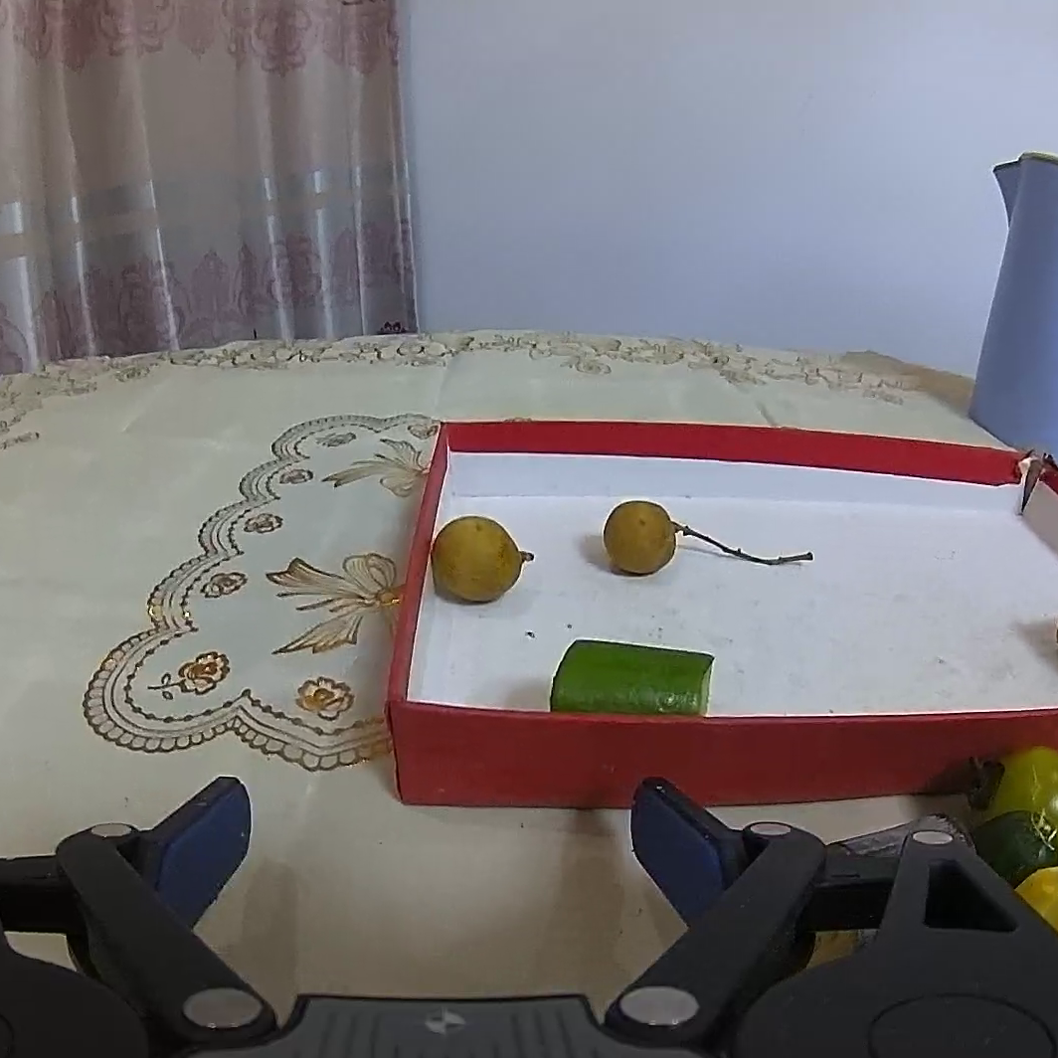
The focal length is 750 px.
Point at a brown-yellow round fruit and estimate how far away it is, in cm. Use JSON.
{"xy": [478, 562], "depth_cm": 24.5}
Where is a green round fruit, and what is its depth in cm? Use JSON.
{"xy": [1036, 782], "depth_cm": 13.6}
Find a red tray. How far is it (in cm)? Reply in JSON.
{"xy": [456, 755], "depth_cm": 17.2}
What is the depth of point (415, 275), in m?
1.298
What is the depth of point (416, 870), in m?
0.169
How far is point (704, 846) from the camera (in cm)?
10.5
